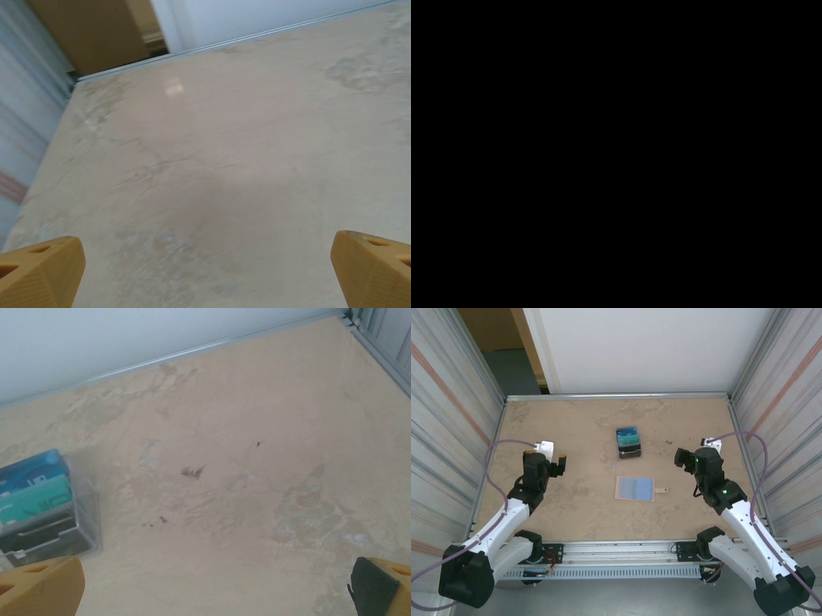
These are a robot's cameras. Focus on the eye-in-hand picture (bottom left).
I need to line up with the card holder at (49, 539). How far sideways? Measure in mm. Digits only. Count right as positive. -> -194
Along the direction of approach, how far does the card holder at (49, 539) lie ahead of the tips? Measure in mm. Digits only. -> 171
